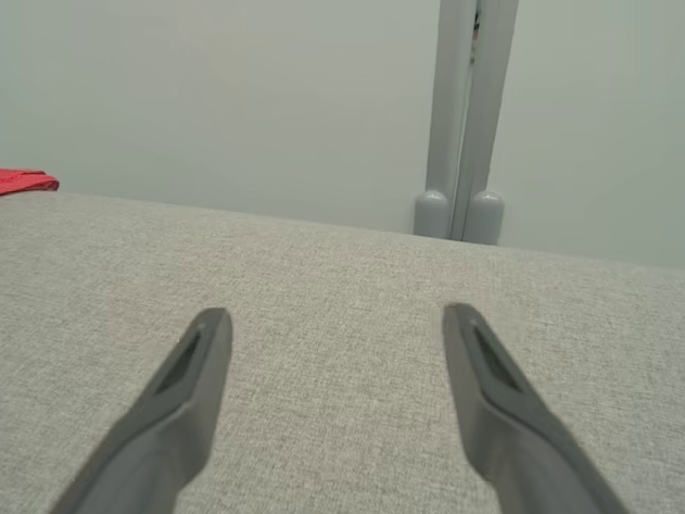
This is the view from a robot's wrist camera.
closest to cam between the spot at <75, 304> and the spot at <61, 211>? Answer in JSON. Answer: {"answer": "spot at <75, 304>"}
Please compare the spot at <255, 34> and the spot at <137, 379> and say which is nearer to the camera. Answer in JSON. Answer: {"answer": "spot at <137, 379>"}
How far away does the spot at <242, 451> sit from the point where this was shot in millimeters? Answer in JSON. Answer: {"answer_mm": 187}
How far away from the viewer does the spot at <15, 322> sit in millimeters? Answer in JSON. Answer: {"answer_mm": 249}
